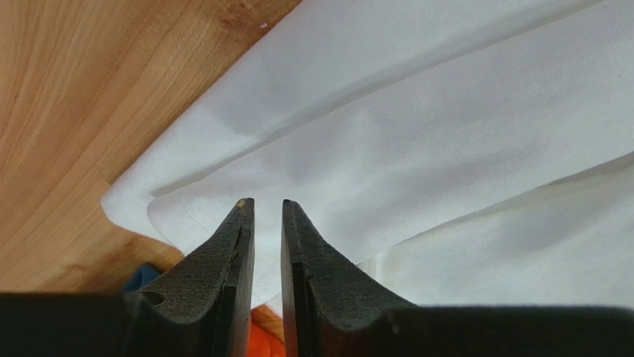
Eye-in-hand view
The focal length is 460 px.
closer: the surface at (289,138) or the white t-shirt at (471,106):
The white t-shirt at (471,106).
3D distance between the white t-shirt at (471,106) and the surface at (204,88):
9.0 cm.
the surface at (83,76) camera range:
16.9 cm.
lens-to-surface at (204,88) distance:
16.3 cm.
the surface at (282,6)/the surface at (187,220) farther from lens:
The surface at (187,220).
